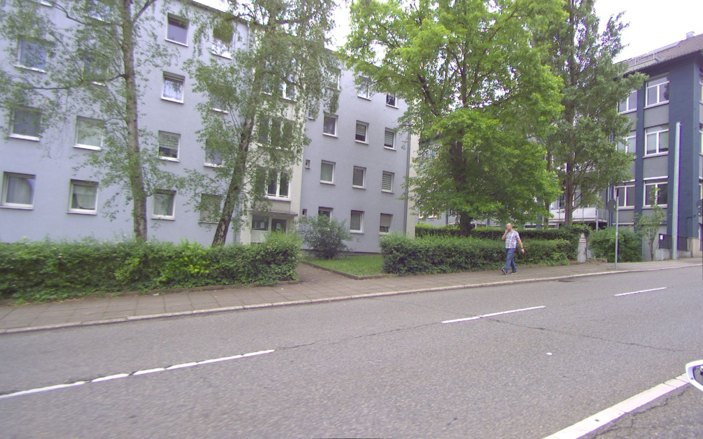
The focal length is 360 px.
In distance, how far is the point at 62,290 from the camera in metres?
7.92

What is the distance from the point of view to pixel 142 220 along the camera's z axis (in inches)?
423

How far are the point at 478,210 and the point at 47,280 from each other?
46.9 ft

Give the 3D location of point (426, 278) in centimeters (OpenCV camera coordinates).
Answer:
(234, 176, 1176)

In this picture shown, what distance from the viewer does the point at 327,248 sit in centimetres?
1765

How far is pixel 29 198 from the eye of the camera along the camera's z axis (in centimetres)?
1479

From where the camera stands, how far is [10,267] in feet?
24.3

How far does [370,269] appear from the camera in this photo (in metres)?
12.8

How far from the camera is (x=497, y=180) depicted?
14672 millimetres

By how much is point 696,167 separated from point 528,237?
20.2 meters

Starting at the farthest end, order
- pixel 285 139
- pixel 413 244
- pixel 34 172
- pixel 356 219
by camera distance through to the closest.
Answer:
1. pixel 356 219
2. pixel 34 172
3. pixel 413 244
4. pixel 285 139

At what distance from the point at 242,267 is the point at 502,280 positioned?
8153 millimetres

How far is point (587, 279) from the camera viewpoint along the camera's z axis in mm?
12063

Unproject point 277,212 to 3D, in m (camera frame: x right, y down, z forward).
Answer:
(-4.06, -0.53, 19.14)

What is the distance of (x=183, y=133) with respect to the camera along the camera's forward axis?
17622 millimetres

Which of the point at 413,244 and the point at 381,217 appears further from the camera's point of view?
the point at 381,217

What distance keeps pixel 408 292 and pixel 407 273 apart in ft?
9.95

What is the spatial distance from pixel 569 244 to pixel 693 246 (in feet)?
48.4

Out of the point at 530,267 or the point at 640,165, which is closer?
the point at 530,267

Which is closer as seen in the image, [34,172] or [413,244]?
[413,244]

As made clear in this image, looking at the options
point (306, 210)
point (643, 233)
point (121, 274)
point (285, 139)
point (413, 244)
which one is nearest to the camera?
point (121, 274)

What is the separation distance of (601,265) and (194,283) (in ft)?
55.9

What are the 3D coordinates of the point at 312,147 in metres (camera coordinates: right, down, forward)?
(-2.42, -4.18, 21.12)
